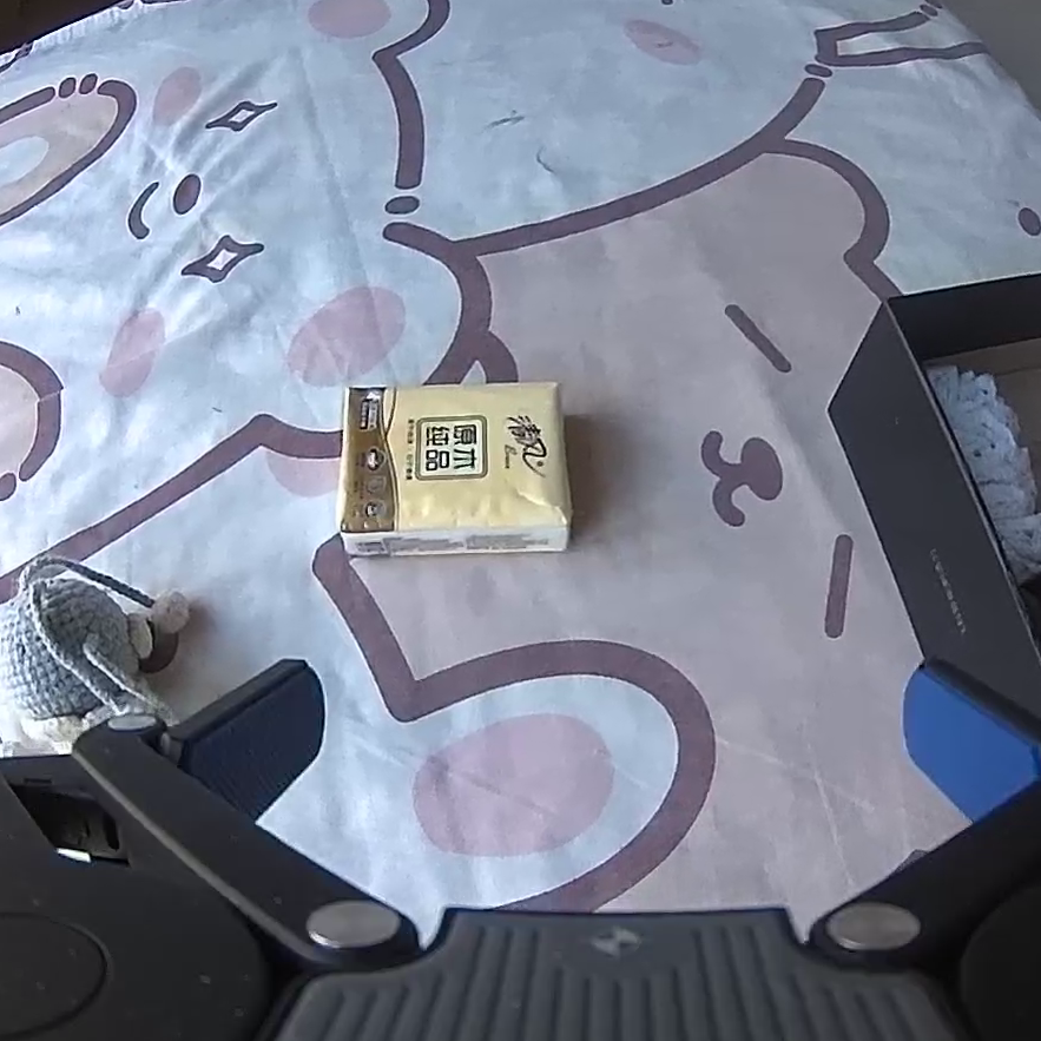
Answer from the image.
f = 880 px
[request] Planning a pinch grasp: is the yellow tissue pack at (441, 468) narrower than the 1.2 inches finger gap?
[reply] no
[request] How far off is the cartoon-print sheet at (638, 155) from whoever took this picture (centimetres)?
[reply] About 38.5 centimetres from the camera.
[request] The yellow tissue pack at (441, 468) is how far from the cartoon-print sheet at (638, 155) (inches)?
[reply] I'd say 7.5 inches.
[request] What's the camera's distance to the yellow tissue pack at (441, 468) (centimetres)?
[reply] Depth: 27.8 centimetres.
